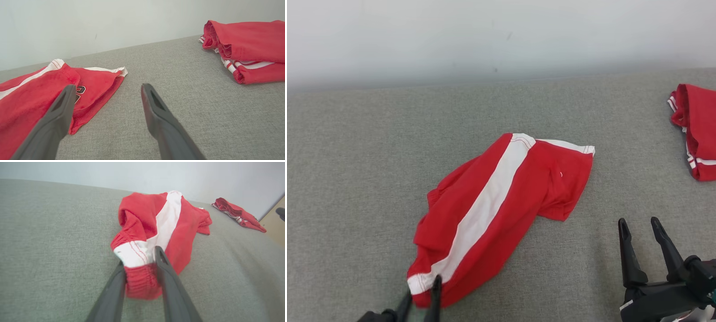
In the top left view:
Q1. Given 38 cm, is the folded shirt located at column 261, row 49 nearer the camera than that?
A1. yep

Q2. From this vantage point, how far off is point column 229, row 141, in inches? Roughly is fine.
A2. 7 in

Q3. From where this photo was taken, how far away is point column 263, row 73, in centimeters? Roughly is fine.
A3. 25 cm

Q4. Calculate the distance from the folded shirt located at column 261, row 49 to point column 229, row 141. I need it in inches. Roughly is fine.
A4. 6 in

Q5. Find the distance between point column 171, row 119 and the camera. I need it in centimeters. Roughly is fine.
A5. 8 cm

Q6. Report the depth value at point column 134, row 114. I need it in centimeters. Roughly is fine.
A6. 22 cm

